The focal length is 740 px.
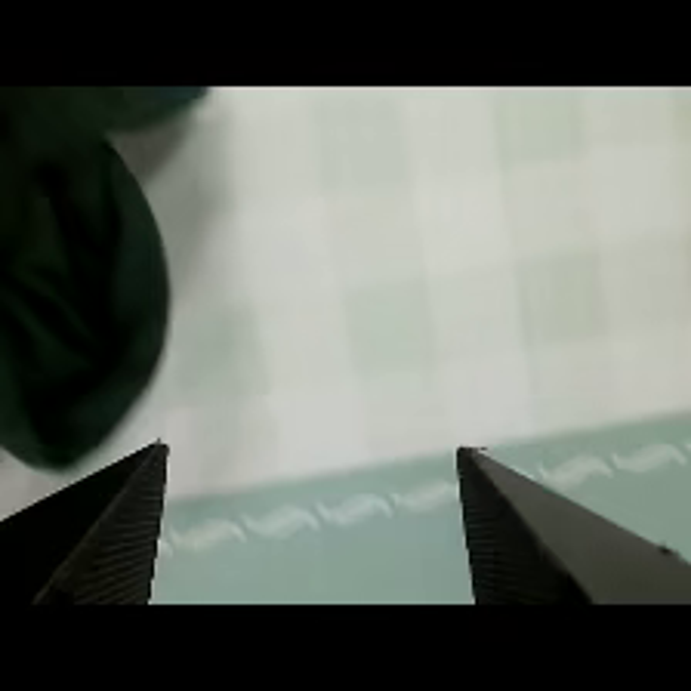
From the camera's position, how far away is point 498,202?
32.6 cm

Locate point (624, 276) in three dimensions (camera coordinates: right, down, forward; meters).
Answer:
(0.136, -0.037, 0.332)

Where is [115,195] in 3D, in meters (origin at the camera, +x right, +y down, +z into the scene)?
(-0.079, -0.062, 0.285)

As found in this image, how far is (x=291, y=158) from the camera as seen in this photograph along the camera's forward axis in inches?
12.63

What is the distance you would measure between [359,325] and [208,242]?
3.00 inches

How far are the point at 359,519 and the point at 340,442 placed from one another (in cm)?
3.8

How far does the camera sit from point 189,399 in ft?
1.102

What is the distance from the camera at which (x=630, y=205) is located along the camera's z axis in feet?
1.075

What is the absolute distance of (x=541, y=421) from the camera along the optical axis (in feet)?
1.118

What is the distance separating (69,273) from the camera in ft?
0.961

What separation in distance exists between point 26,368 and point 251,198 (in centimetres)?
11.7

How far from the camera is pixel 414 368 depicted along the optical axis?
1.103 ft

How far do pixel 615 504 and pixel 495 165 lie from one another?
0.166m

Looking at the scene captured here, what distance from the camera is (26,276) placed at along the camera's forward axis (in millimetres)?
288

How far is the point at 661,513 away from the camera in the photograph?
1.139 feet

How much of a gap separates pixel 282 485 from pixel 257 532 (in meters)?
0.025

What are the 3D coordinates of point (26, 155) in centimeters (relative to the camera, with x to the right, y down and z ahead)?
(-10.8, -7.4, 27.1)

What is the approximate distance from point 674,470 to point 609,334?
0.236 ft
